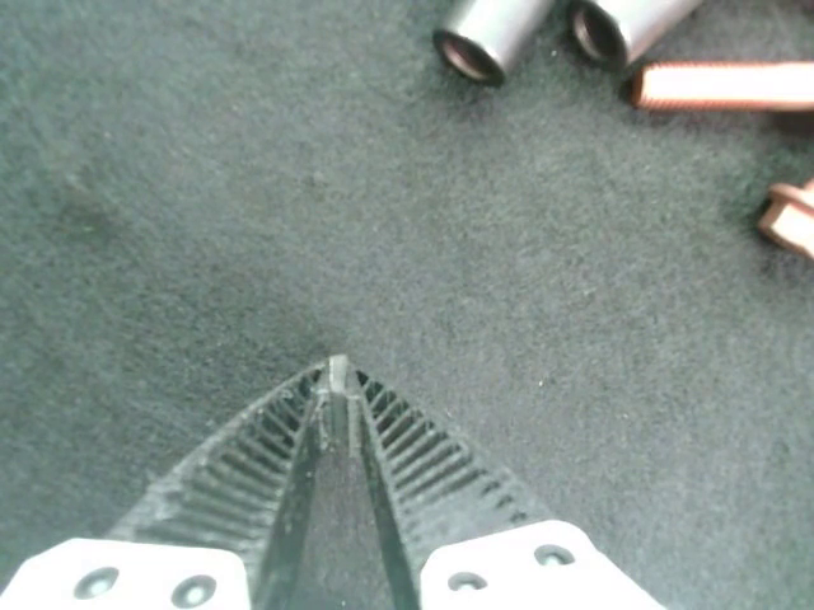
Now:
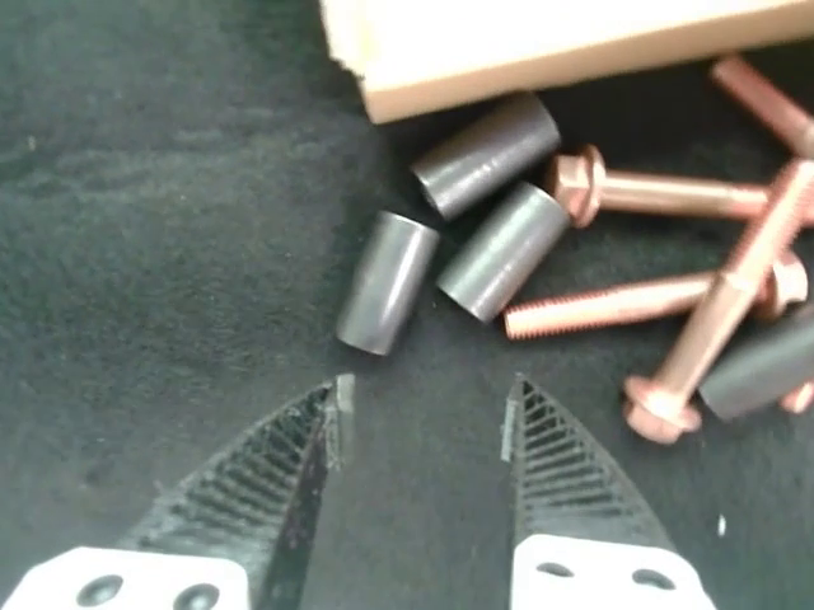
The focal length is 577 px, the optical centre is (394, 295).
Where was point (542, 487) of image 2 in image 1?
on the gripper
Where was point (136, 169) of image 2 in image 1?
out of view
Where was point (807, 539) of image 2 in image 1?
out of view
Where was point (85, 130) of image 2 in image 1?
out of view
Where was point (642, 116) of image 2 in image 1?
out of view
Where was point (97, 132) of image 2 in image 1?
out of view
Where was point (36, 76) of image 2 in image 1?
out of view
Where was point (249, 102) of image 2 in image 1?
out of view
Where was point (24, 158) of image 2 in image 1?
out of view
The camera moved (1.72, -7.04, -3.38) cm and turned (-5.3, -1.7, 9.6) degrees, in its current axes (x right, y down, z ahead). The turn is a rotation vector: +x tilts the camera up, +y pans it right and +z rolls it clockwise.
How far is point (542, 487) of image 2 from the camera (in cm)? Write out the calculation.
Same point in image 1: it moves with the camera, so can't triangulate
Depth by eye ≈ 9.1 cm
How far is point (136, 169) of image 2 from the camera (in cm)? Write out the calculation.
Same point in image 1: out of view, so can't triangulate
Depth by eye ≈ 15.0 cm
